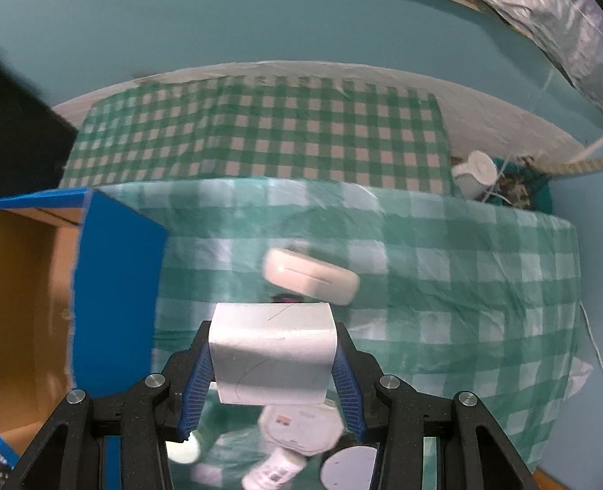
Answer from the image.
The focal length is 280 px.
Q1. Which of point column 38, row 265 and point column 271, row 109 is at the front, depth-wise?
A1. point column 38, row 265

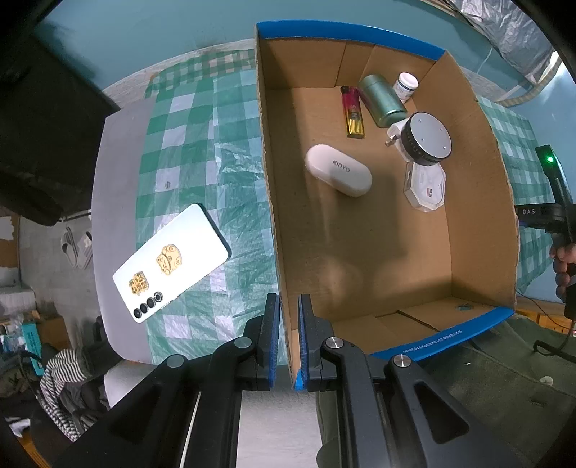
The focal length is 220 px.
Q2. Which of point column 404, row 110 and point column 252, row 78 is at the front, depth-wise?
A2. point column 404, row 110

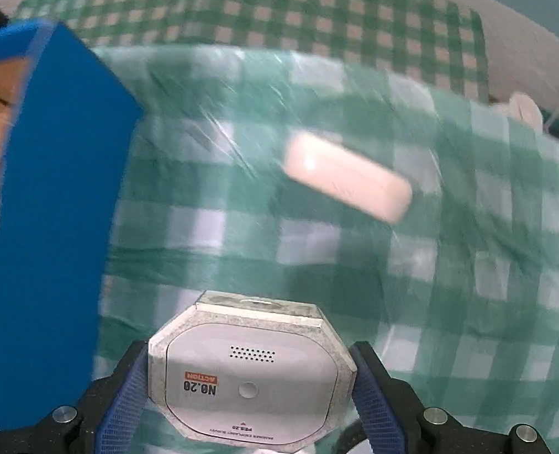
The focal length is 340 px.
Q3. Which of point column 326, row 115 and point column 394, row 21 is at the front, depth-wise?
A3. point column 326, row 115

